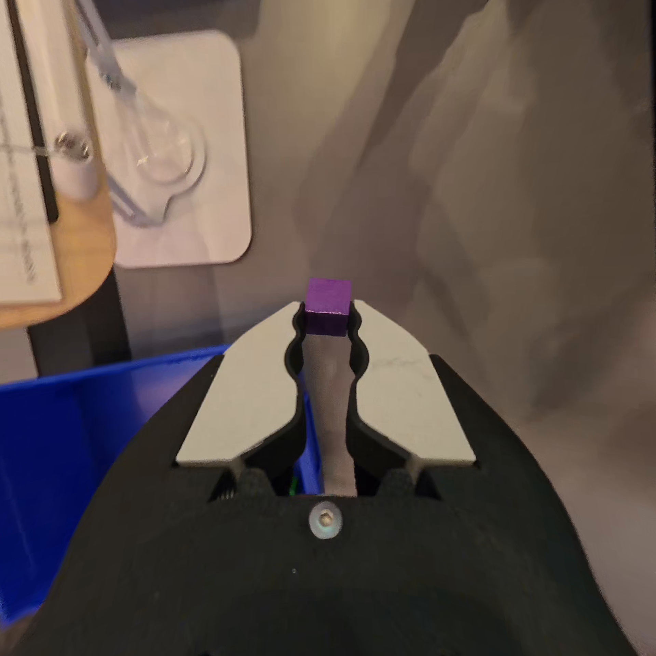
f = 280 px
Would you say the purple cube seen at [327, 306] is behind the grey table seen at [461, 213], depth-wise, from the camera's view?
No
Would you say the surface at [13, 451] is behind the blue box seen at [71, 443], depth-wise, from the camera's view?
No
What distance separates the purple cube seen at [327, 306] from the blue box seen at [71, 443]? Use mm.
380 mm
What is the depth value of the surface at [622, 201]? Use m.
0.275 m
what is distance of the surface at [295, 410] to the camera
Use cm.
7.4 cm
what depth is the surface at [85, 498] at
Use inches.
12.7 in
